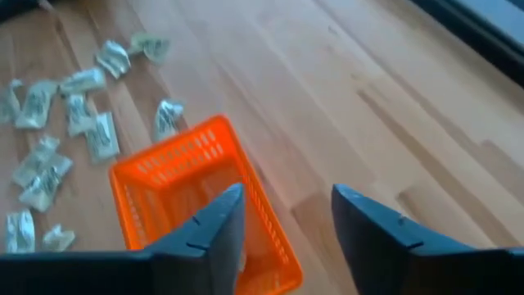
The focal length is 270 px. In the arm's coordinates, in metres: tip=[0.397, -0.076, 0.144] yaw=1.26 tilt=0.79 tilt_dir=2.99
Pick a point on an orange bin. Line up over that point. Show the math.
Orange bin: at (169, 179)
Where the gripper would land: (304, 235)
Offset right in the image ≈ -0.134 m
Offset up in the image ≈ 0.055 m
Image right, in the arm's axes = (cos(yaw), sin(yaw)) = (cos(1.26), sin(1.26)) = (0.306, 0.952)
Image up, in the arm's axes = (-sin(yaw), cos(yaw)) = (-0.952, 0.306)
Move = offset right * image right + offset up * image up = -0.134 * (0.306, 0.952) + 0.055 * (-0.952, 0.306) = (-0.093, -0.111) m
Goal = tip + move = (0.397, -0.076) + (-0.093, -0.111) = (0.304, -0.187) m
Length of the move = sqrt((-0.093)^2 + (-0.111)^2) = 0.145 m
Already lined up (within 0.02 m)? 0.145 >= 0.02, so no
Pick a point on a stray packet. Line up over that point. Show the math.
Stray packet: at (102, 140)
Where the gripper would land: (304, 235)
Offset right in the image ≈ -0.226 m
Offset up in the image ≈ 0.106 m
Image right, in the arm's axes = (cos(yaw), sin(yaw)) = (cos(1.26), sin(1.26)) = (0.306, 0.952)
Image up, in the arm's axes = (-sin(yaw), cos(yaw)) = (-0.952, 0.306)
Move = offset right * image right + offset up * image up = -0.226 * (0.306, 0.952) + 0.106 * (-0.952, 0.306) = (-0.170, -0.183) m
Goal = tip + move = (0.397, -0.076) + (-0.170, -0.183) = (0.227, -0.259) m
Length of the move = sqrt((-0.170)^2 + (-0.183)^2) = 0.250 m
Already lined up (within 0.02 m)? 0.250 >= 0.02, so no
